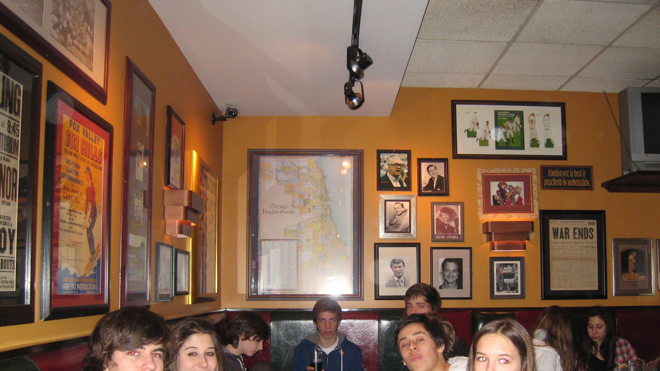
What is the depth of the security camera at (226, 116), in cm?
474.6
